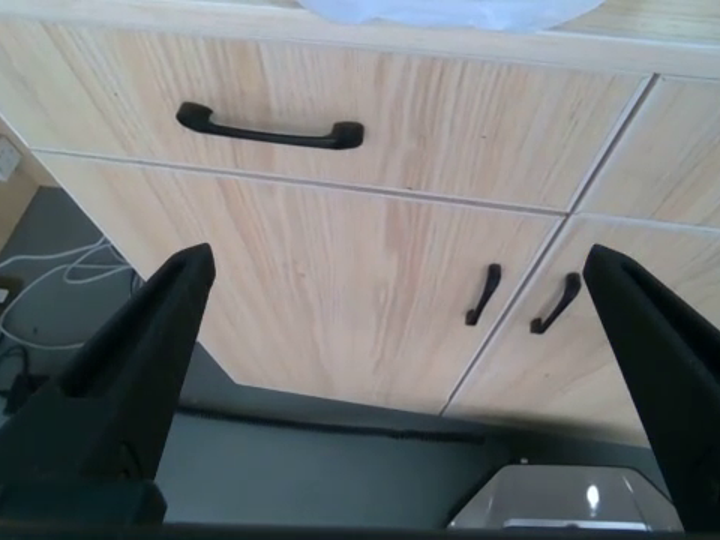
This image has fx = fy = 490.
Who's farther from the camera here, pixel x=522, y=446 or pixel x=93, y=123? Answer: Pixel x=522, y=446
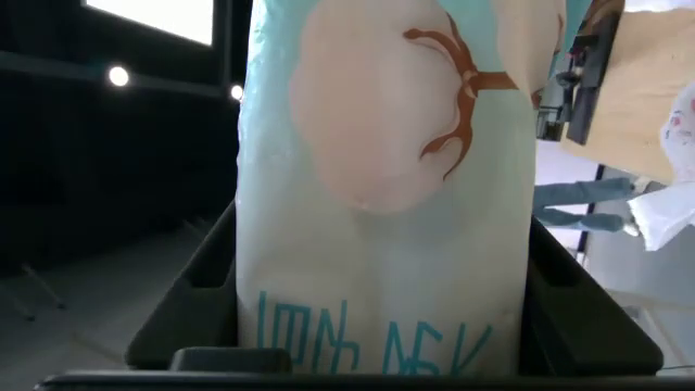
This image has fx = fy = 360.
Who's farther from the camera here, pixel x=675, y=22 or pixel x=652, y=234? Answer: Pixel x=675, y=22
